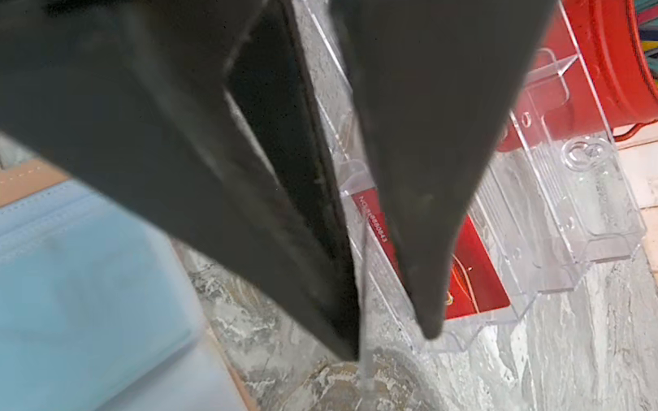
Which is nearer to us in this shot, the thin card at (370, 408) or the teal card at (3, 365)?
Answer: the teal card
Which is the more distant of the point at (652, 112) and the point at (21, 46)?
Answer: the point at (652, 112)
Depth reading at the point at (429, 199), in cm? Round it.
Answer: 7 cm
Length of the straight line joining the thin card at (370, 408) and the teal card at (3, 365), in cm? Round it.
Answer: 17 cm
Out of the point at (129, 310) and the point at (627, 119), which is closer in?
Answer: the point at (129, 310)
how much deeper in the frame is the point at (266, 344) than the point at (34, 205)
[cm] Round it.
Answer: 6 cm
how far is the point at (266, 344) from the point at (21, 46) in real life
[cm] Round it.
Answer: 21 cm
